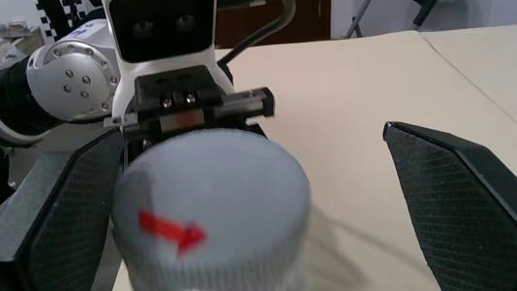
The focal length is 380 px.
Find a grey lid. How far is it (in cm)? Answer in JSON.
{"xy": [231, 182], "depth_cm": 9.1}
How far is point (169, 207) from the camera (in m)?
0.086
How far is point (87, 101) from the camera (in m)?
0.261
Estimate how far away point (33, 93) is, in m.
0.265
